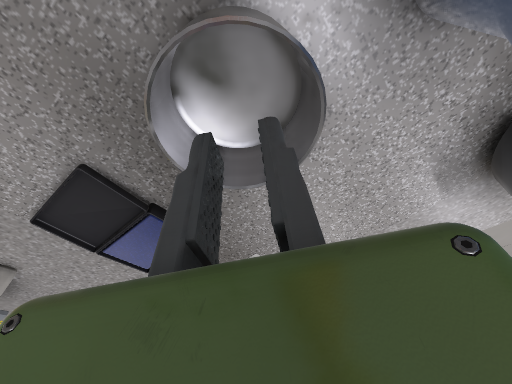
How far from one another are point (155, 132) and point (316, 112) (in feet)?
0.32

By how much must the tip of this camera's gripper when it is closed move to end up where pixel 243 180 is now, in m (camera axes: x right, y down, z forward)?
(0.001, 0.029, 0.035)

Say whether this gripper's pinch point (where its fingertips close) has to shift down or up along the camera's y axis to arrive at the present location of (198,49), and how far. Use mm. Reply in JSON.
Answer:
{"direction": "up", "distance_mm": 57}

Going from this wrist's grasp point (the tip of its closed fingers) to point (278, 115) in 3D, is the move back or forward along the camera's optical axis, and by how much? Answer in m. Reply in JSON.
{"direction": "forward", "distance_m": 0.050}

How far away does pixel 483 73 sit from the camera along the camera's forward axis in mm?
182

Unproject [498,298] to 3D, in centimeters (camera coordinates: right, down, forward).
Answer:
(3.6, 1.6, 3.5)

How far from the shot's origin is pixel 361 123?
204mm

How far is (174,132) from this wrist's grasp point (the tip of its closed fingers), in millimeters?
53

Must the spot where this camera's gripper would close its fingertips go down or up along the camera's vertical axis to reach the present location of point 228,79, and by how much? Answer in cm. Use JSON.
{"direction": "up", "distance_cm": 4.4}

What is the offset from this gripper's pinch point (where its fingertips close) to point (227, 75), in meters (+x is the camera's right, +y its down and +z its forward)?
(-0.010, -0.046, 0.026)

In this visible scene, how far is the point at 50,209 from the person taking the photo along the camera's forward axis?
24.5 centimetres

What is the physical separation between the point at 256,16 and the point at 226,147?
10.7cm

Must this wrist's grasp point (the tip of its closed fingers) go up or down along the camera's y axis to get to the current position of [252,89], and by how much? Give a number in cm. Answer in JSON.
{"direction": "up", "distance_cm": 4.0}

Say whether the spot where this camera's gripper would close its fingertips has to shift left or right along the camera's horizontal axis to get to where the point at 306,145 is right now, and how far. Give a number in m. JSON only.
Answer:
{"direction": "right", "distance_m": 0.044}

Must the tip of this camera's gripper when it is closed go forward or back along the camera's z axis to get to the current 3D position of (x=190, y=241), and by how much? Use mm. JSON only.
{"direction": "back", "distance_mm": 67}

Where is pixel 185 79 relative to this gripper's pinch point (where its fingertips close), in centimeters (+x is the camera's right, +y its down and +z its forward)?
(-4.0, -4.3, 2.6)

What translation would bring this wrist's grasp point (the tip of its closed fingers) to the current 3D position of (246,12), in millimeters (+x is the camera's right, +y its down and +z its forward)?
(5, -51, -26)

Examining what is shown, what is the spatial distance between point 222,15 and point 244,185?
10.1 cm

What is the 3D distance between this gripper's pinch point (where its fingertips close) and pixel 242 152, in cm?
6.1

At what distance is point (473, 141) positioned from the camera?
0.23m
